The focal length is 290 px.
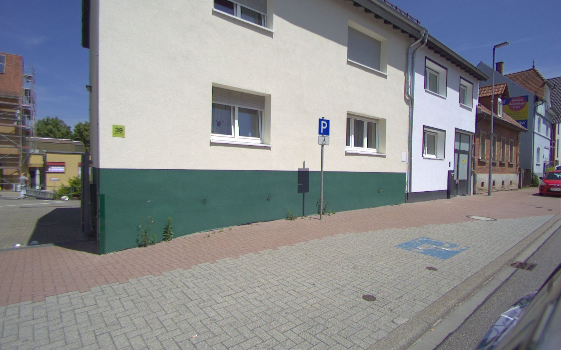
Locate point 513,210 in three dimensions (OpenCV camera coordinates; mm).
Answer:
(8583, 1355, 10522)

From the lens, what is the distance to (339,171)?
8896 millimetres

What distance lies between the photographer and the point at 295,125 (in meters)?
7.82

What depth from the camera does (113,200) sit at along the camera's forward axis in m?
5.15

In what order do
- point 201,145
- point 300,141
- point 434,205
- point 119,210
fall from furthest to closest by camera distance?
point 434,205 > point 300,141 > point 201,145 > point 119,210

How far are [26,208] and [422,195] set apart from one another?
1920 centimetres

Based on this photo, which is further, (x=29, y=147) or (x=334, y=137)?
(x=29, y=147)

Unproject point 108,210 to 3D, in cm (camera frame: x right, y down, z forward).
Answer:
(-295, 65, 510)

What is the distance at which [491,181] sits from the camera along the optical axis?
1630 cm

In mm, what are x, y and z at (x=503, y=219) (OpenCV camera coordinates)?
(6564, 1346, 8404)

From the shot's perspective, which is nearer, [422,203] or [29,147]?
[422,203]

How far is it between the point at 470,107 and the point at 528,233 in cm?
1056

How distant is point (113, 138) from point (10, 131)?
33339 millimetres

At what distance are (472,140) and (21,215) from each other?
22487 millimetres

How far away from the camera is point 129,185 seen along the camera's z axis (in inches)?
209

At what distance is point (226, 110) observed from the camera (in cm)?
750

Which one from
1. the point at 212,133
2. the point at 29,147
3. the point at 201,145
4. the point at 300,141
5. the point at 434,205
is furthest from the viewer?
the point at 29,147

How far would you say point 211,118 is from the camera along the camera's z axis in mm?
7200

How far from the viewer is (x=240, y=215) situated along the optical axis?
267 inches

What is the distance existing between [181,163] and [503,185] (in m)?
22.1

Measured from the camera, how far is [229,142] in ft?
21.7

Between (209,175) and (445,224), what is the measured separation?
605 centimetres

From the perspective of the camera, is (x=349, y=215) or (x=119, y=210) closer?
(x=119, y=210)
